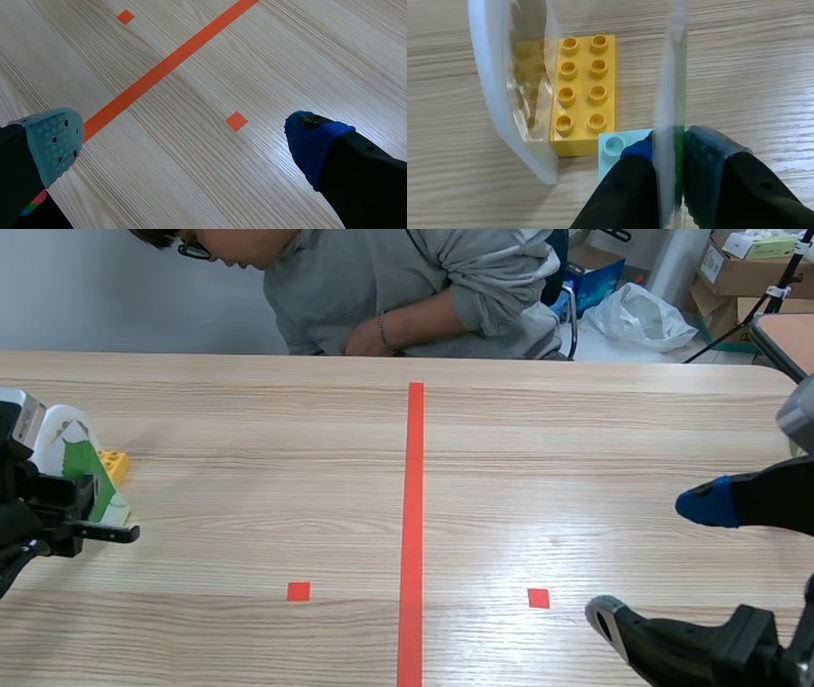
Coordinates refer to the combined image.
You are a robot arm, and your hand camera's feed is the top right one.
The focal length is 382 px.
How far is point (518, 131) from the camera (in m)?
0.138
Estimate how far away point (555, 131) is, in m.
0.184
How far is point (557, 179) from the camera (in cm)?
19.8
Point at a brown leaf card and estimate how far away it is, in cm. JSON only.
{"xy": [520, 34], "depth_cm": 14.8}
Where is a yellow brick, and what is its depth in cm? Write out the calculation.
Pixel: (581, 94)
Endpoints: (555, 96), (616, 96)
Size in the image = 616 - 555 = 61 px
Physical size ≈ 3.0 cm
Depth = focal length · physical size / size in the image = 382 · 3.0 / 61 = 18.8 cm
